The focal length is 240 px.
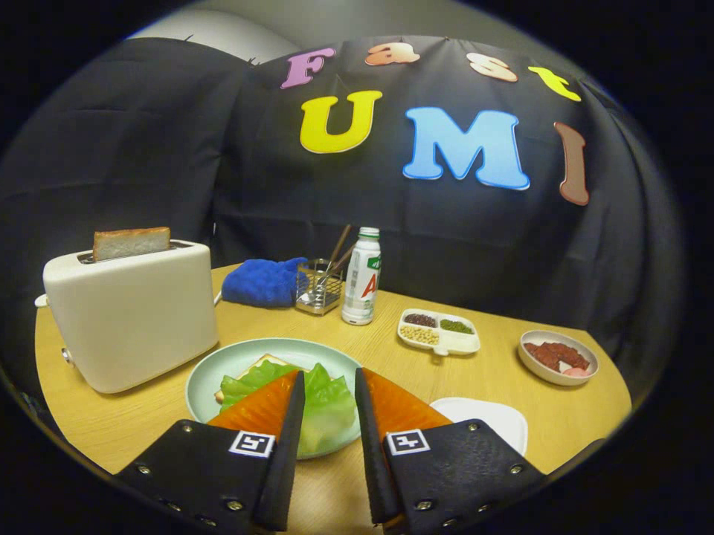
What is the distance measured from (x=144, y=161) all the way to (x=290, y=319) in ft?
2.948

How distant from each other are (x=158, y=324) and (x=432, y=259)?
599 millimetres

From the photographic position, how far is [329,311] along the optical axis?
1.603 feet

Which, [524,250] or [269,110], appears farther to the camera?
[269,110]

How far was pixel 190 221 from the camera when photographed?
0.836m

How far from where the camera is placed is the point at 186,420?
0.183 feet

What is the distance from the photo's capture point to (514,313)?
559 millimetres

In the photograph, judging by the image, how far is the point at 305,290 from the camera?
470 millimetres

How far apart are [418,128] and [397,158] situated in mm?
129

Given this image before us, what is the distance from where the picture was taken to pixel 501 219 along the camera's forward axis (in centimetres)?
52.8

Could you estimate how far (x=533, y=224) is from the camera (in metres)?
0.499

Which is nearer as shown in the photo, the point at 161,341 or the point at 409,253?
the point at 161,341

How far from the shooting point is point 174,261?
0.204 meters

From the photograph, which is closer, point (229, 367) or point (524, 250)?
point (229, 367)

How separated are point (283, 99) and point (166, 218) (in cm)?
72.9

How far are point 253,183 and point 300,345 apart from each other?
29.83 inches

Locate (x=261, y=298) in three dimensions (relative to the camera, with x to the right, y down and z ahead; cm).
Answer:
(-18.3, 6.8, 43.9)

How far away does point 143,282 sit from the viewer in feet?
0.558

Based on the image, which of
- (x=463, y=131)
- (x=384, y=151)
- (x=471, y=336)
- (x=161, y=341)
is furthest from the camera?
(x=384, y=151)

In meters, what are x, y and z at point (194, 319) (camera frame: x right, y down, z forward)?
(-0.197, 0.071, 0.243)

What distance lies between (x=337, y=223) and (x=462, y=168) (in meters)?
0.402

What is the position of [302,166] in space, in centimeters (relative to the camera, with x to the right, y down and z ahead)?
(-17.1, -38.5, 72.1)

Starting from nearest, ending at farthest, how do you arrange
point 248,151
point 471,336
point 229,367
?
point 229,367 < point 471,336 < point 248,151
